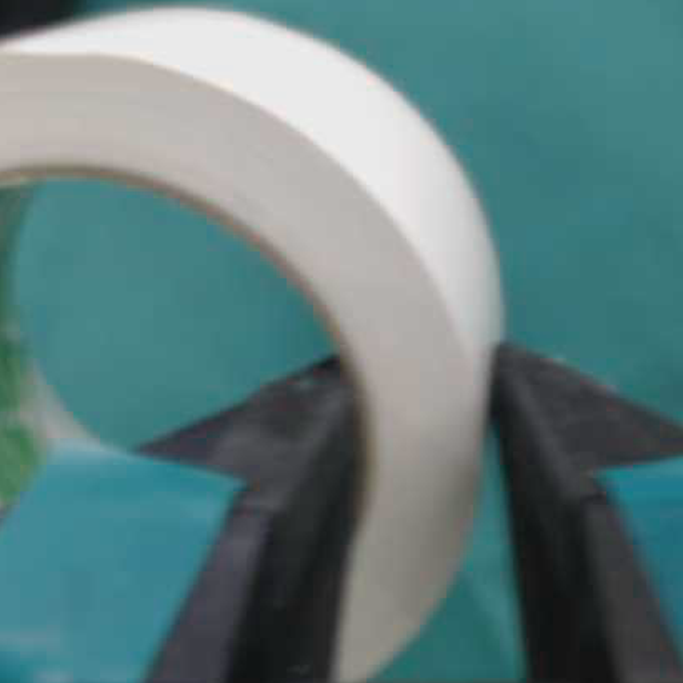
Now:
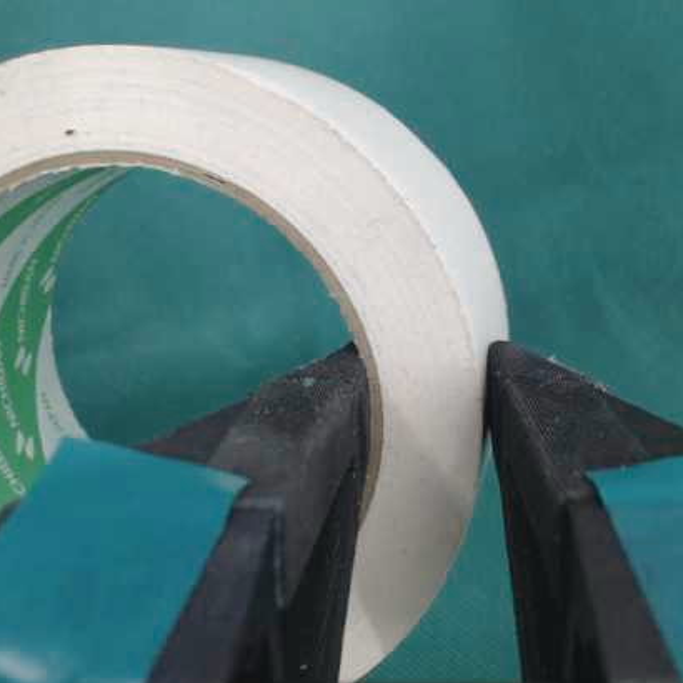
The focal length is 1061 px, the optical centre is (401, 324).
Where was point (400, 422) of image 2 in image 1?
moved
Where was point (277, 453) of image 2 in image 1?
on the gripper
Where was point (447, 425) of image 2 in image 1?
moved
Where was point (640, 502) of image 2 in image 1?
on the gripper
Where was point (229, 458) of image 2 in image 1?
on the gripper
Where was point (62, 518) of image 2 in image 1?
on the gripper
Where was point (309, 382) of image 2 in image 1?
on the gripper
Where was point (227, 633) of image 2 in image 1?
on the gripper
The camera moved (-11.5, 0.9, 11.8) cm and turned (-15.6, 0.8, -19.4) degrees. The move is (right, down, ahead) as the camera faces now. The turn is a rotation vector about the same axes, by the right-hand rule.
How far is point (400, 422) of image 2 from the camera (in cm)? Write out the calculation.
Match in image 1: it moved, so can't triangulate
Depth ≈ 14.2 cm
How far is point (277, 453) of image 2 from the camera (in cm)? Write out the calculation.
Match in image 1: it moves with the camera, so can't triangulate
Depth ≈ 10.0 cm
